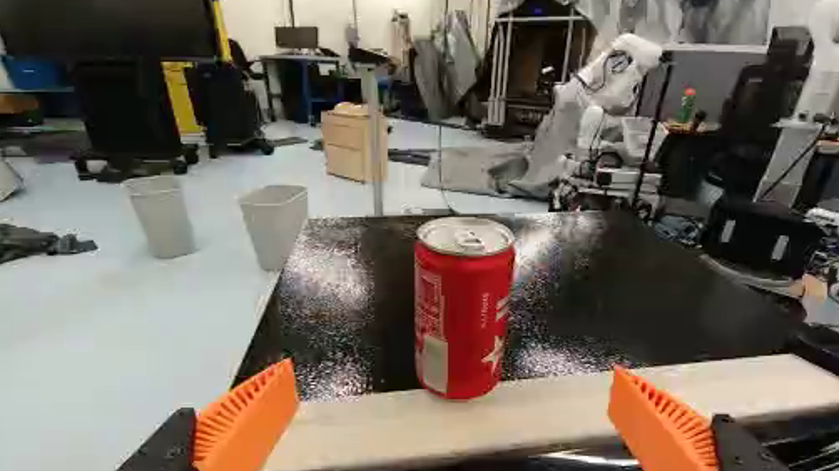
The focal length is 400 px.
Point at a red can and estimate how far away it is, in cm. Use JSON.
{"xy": [465, 256], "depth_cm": 20.4}
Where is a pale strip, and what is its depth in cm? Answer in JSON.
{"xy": [371, 435], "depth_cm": 23.3}
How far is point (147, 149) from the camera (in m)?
3.51
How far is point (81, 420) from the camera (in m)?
1.18
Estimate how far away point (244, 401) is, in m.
0.14
